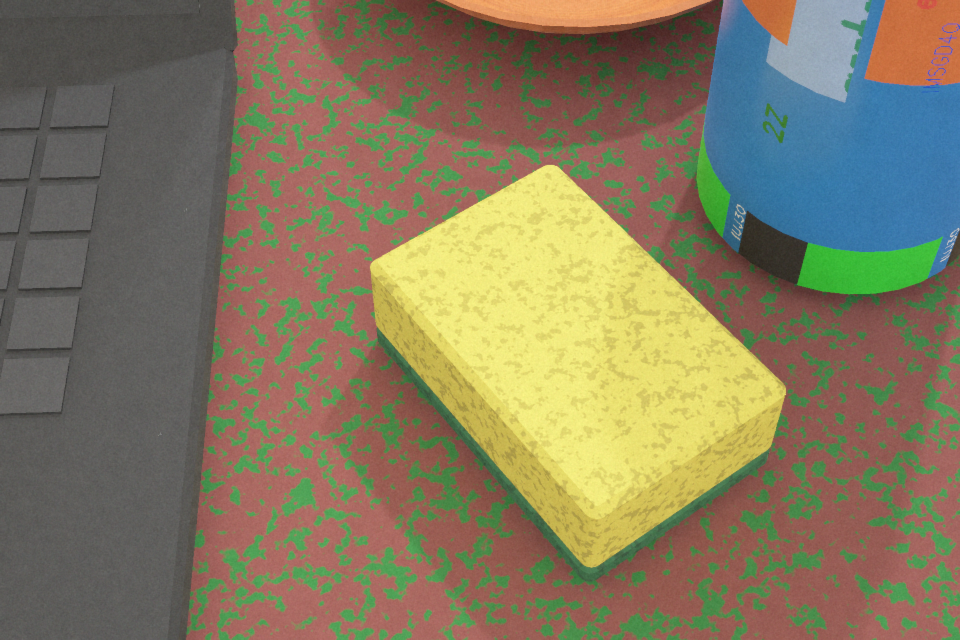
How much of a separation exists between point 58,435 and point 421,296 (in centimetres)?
9.2

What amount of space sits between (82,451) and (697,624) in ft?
0.486

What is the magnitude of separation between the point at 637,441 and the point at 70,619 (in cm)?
13.0

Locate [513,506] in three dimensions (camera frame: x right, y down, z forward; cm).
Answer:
(0.8, 4.4, 35.6)

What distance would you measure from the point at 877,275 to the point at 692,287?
0.047m

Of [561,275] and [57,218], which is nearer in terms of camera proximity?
[561,275]

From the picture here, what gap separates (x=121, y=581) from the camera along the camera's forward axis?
1.087 ft

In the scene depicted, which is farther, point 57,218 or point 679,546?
point 57,218

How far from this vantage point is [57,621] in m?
0.326

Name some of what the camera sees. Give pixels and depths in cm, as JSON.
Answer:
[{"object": "sponge", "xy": [574, 368], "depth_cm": 34.0}]

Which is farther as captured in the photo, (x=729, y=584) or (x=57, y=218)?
(x=57, y=218)

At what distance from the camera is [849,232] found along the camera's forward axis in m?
0.367

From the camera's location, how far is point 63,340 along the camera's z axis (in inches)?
14.56

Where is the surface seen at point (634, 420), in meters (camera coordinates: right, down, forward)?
(0.034, 0.022, 0.332)

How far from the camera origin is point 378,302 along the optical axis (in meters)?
0.367

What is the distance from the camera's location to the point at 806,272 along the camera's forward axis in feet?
1.256

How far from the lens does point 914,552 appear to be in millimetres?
348

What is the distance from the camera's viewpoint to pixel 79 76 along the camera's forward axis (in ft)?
1.402
